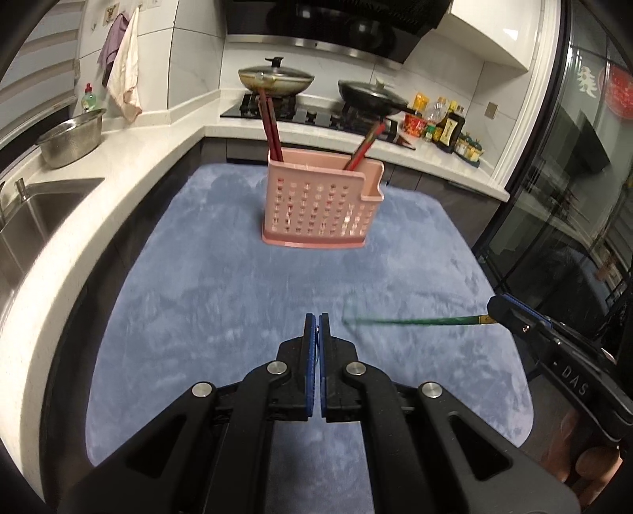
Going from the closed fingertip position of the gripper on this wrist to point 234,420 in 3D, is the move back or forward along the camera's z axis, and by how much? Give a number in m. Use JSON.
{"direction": "back", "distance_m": 0.076}

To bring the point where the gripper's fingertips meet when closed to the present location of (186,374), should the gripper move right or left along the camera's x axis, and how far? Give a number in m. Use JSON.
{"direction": "left", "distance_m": 0.152}

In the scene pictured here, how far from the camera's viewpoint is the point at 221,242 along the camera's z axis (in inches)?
15.12

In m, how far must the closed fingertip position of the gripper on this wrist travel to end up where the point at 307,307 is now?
0.206

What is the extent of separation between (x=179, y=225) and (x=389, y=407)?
44.0 centimetres

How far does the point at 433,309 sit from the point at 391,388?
0.350 metres

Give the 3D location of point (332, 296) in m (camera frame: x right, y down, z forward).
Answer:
(0.022, 0.058, 0.354)

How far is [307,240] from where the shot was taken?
0.409 meters

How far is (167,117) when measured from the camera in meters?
0.595

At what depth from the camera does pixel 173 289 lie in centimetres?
30.3

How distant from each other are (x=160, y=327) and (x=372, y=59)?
1343mm

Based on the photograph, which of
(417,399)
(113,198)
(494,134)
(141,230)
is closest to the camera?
(417,399)

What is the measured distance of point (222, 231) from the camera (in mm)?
403

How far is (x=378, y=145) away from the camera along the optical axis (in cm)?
77.5

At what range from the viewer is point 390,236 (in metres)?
0.486

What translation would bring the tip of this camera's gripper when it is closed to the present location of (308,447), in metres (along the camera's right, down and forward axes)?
(-0.009, 0.171, 0.073)

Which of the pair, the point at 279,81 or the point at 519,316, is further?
the point at 279,81

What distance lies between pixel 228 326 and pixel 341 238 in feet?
0.775

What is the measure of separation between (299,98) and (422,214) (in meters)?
0.942

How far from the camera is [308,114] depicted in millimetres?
791

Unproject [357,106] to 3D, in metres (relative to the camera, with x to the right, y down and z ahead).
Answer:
(0.168, -0.632, 0.879)

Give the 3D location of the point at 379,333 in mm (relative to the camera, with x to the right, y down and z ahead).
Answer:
(88, 108, 324)

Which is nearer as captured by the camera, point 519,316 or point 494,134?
point 519,316

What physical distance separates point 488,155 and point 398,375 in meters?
1.289

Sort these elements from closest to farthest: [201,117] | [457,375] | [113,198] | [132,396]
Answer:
[132,396]
[457,375]
[113,198]
[201,117]

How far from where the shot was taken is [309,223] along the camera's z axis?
383 millimetres

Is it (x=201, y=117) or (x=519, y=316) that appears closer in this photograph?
(x=519, y=316)
